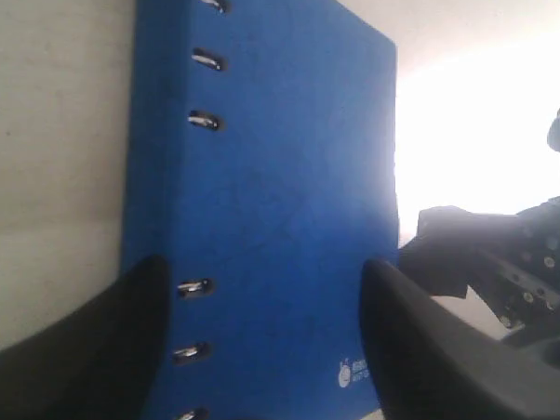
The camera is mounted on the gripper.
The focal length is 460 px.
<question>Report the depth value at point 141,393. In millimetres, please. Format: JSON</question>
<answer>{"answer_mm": 99}</answer>
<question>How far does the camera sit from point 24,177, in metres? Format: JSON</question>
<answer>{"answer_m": 0.120}</answer>
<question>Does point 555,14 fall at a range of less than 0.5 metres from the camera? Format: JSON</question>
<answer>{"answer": false}</answer>
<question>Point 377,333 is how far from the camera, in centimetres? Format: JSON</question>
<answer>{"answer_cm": 11.6}</answer>
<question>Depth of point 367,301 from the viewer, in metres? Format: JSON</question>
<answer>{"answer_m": 0.128}</answer>
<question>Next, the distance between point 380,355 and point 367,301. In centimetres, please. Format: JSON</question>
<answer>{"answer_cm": 1.7}</answer>
